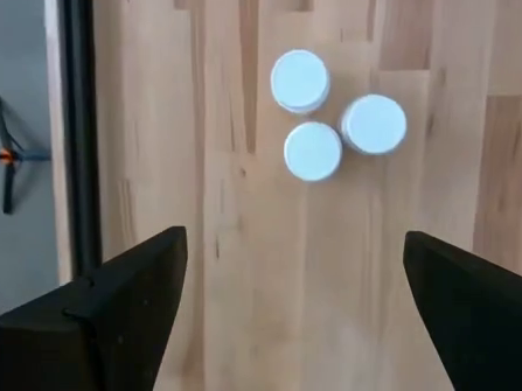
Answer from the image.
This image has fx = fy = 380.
best vertical move in the frame to get closer to the white bottle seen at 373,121: up
The correct sideways move for the gripper to line up with the white cap seen at 313,147 is to the right.
The gripper backs away from the white bottle by moving to the left.
